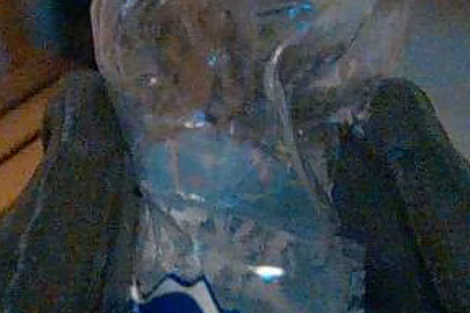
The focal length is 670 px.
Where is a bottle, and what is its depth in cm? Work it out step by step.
Location: (249, 20)
Endpoints: (104, 75), (366, 100)
Apparent size = sqrt((366 - 104)^2 + (100 - 75)^2) = 263 px
Real size ≈ 3.4 cm
Distance from the camera = focal length * real size / apparent size = 670 * 3.4 / 263 = 8.7 cm
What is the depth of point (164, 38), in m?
0.086
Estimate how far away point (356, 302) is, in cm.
8.0
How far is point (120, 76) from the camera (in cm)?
8.8
